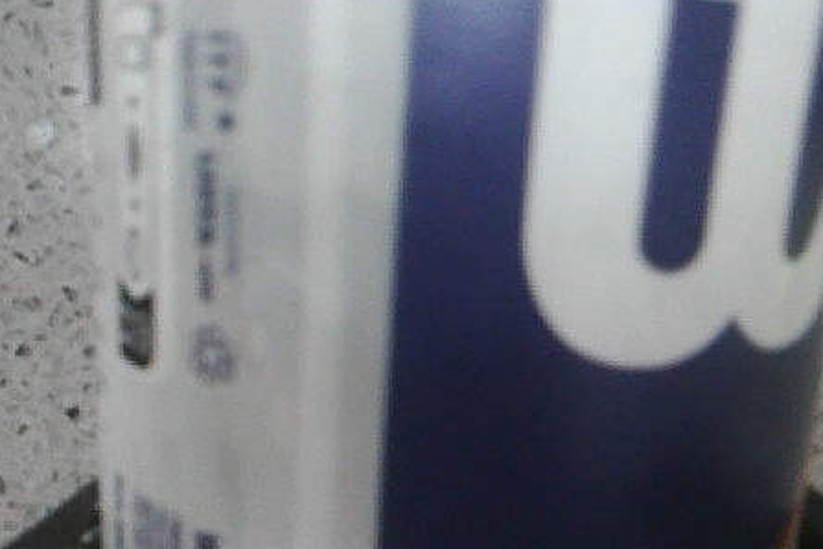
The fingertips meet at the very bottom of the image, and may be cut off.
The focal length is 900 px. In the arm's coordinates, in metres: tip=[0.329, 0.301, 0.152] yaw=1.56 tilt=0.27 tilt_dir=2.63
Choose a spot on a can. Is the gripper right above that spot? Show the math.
Can: at (477, 142)
Where the gripper would land: (461, 526)
Error right in the image ≈ -0.006 m
Error up in the image ≈ 0.047 m
Image right, in the arm's axes = (cos(yaw), sin(yaw)) = (cos(1.56), sin(1.56)) = (0.011, 1.000)
Image up, in the arm's axes = (-sin(yaw), cos(yaw)) = (-1.000, 0.011)
Move = error right * image right + error up * image up = -0.006 * (0.011, 1.000) + 0.047 * (-1.000, 0.011) = (-0.047, -0.005) m
Goal = tip + move = (0.329, 0.301) + (-0.047, -0.005) = (0.282, 0.296) m
Distance to move = sqrt((-0.047)^2 + (-0.005)^2) = 0.047 m
Lined up (within 0.02 m)? 0.047 >= 0.02, so no
